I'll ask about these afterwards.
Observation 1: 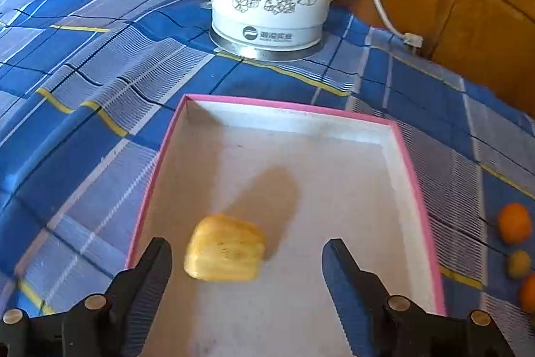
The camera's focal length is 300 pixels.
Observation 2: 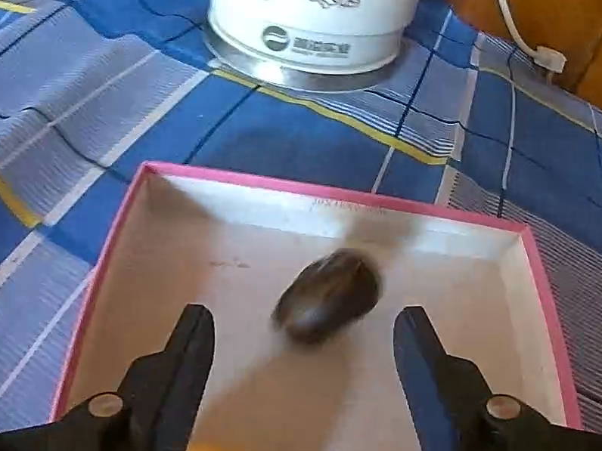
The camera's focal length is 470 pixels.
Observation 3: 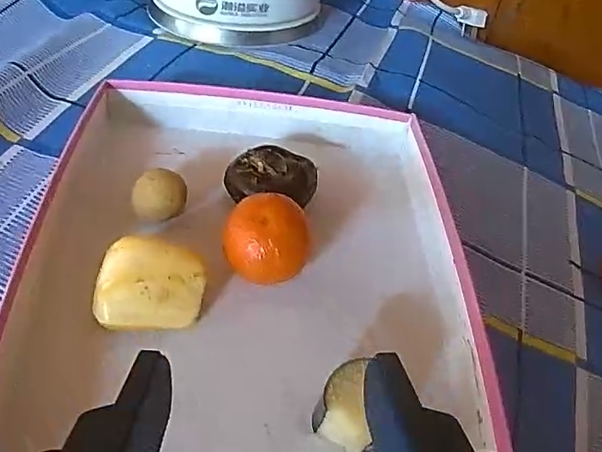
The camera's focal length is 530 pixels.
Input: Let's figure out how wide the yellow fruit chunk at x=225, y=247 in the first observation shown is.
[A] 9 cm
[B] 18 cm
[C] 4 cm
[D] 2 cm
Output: C
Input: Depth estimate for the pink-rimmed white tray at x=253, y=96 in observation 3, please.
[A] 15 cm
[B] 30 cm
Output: B
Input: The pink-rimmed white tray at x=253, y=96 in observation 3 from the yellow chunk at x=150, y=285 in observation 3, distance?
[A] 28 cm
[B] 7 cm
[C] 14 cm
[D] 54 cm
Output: C
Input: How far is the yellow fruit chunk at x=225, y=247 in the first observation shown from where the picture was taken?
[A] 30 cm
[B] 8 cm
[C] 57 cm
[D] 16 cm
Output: D
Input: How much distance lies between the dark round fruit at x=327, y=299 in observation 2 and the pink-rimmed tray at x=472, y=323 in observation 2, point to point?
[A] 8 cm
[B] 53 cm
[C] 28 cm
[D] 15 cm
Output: A
